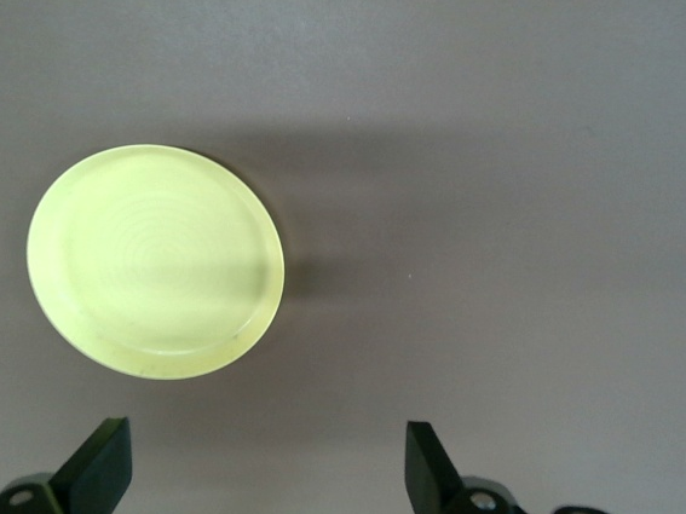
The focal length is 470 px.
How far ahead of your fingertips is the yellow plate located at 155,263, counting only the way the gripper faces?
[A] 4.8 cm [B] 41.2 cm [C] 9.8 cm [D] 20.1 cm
D
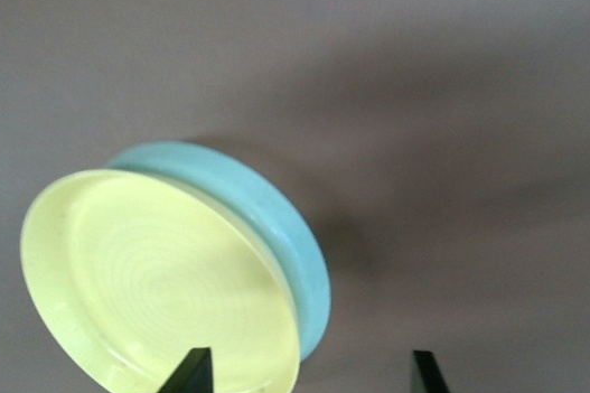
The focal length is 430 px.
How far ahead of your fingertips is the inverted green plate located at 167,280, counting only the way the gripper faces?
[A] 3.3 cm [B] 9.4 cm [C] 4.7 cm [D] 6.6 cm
B
